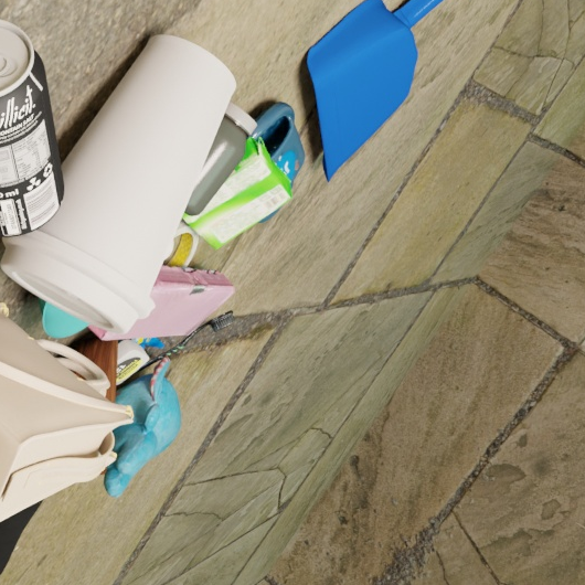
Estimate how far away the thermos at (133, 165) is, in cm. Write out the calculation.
Edge pixels: (223, 63), (52, 304)
Physical span across the line of sight ~ 23.6 cm
Span in the image = sqrt((223 - 52)**2 + (304 - 63)**2) = 296 px
Focal length ~ 1010 px
Distance from the camera = focal length * physical span / span in the image = 1010 * 23.6 / 296 = 80.5 cm
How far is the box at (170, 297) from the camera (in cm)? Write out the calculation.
Edge pixels: (90, 328), (234, 288)
Physical span across the line of sight ~ 16.2 cm
Span in the image = sqrt((234 - 90)**2 + (328 - 288)**2) = 149 px
Distance from the camera = focal length * physical span / span in the image = 1010 * 16.2 / 149 = 109.8 cm
